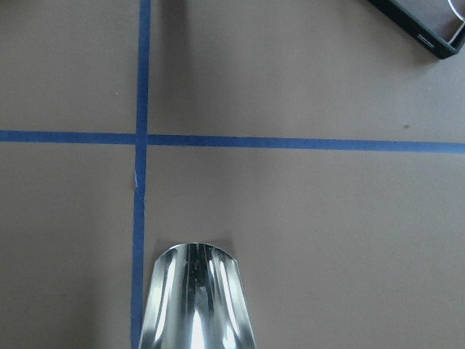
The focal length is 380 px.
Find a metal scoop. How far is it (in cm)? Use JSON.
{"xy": [193, 316], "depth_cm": 32.2}
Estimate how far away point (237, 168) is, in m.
0.355
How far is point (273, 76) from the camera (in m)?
0.365
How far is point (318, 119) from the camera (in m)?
0.367
